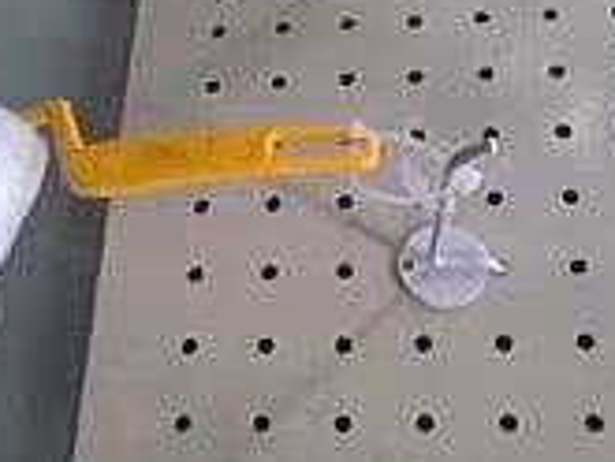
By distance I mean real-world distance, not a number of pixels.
The vector from the spot at (229, 109) to the spot at (39, 292) has a length of 4 in.
The vector from the spot at (143, 184) to the spot at (519, 16) has a length of 8 in.
The vector from the spot at (482, 188) to the spot at (214, 162) has a length of 5 in.
The distance from the camera to the spot at (214, 162) is 9 in.
